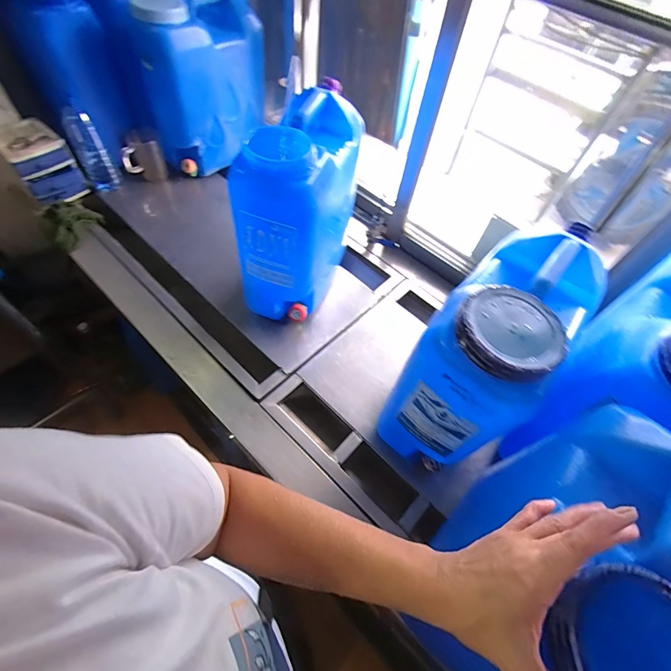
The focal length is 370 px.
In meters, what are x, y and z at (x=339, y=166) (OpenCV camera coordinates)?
(0.009, -0.331, 0.724)

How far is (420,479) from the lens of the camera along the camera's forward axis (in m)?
0.752

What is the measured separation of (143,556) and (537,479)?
441 millimetres

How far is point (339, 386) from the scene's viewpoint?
0.844 m

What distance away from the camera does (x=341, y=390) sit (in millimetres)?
838

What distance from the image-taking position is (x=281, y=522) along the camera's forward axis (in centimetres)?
31.8

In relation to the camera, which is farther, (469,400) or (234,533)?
(469,400)

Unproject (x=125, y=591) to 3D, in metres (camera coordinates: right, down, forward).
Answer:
(-0.102, 0.124, 0.180)

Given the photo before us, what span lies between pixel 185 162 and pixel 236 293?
53.1 cm

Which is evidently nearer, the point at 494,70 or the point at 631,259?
the point at 631,259

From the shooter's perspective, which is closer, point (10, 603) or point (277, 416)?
point (10, 603)

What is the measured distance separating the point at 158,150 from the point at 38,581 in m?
1.239

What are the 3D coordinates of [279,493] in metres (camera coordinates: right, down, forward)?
(-0.051, 0.143, 0.335)

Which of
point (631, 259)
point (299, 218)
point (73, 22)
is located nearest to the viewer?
point (299, 218)

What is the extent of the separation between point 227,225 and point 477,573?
98.8 centimetres

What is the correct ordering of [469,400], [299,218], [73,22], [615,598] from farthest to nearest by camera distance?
1. [73,22]
2. [299,218]
3. [469,400]
4. [615,598]

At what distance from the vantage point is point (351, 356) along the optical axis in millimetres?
889

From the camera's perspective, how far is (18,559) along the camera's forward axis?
0.495ft

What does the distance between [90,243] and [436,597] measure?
1.141 meters

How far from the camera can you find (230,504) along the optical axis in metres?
0.327

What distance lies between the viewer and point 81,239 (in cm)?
101.3

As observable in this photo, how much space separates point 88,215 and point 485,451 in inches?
46.74

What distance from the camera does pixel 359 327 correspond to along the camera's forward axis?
3.042 feet
